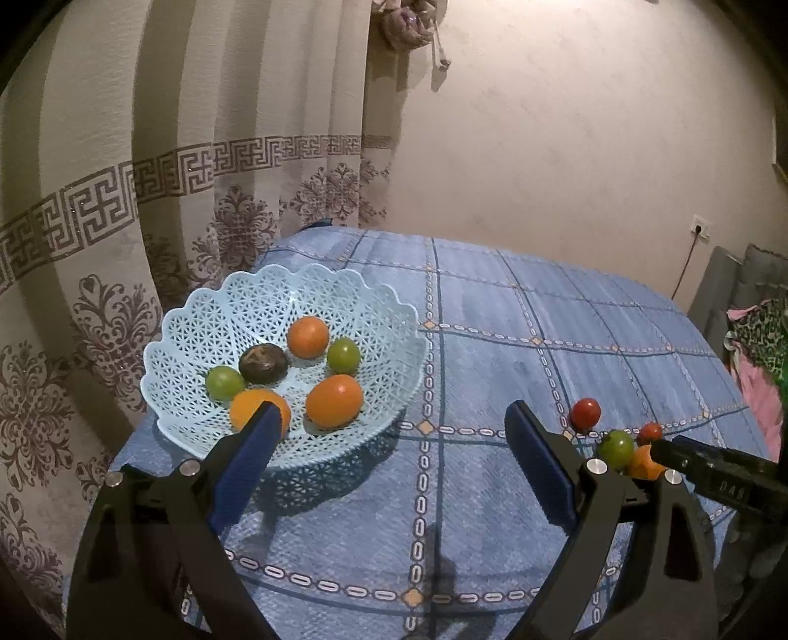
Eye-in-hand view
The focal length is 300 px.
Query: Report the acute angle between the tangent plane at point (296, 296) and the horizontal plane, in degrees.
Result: 49
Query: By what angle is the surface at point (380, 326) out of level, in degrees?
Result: 54
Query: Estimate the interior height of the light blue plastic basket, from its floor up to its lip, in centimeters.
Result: 5.2
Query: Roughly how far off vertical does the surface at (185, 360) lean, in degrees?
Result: 42
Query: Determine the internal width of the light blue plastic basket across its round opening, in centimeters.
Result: 20.7
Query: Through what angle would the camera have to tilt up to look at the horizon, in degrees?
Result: 36
